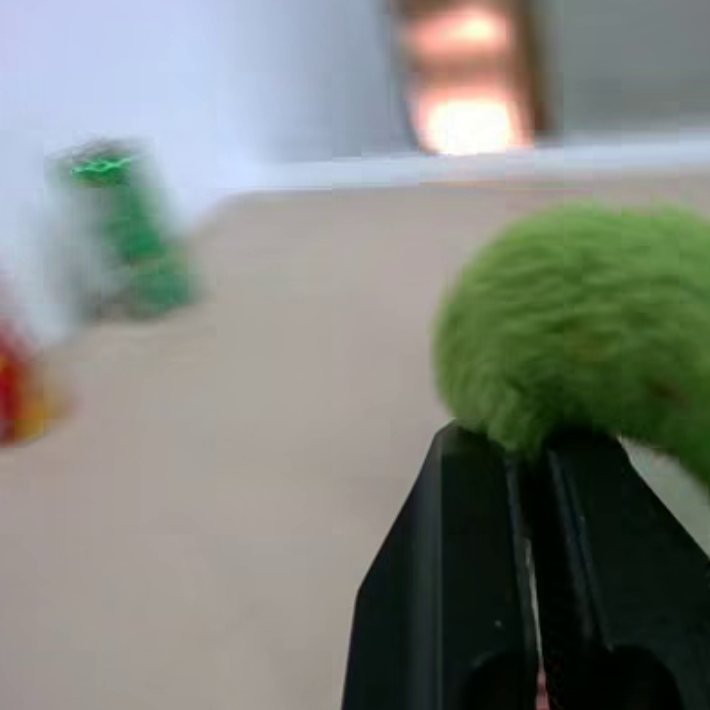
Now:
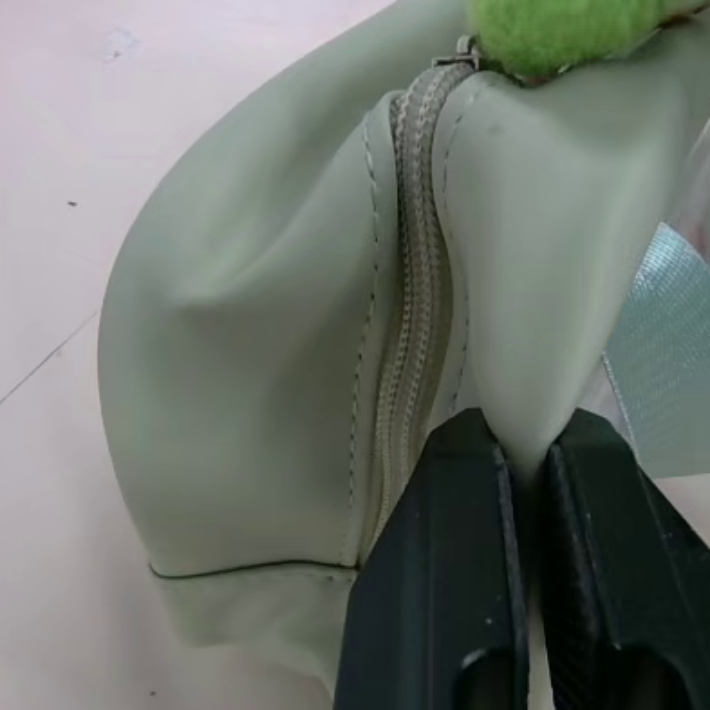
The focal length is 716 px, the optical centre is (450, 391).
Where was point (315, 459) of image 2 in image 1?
out of view
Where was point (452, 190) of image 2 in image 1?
out of view
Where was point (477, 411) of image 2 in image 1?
moved
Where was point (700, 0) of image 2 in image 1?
moved
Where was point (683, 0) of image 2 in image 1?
moved
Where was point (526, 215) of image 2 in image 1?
out of view
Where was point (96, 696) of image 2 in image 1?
out of view
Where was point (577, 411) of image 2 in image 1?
moved
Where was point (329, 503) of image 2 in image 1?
out of view
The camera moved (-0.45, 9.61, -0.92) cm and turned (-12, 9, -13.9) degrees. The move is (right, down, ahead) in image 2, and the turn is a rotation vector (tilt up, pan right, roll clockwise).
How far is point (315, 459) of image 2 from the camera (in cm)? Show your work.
In image 1: out of view, so can't triangulate
Estimated depth ≈ 11.6 cm
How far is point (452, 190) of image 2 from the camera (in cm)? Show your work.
In image 1: out of view, so can't triangulate
Estimated depth ≈ 8.9 cm
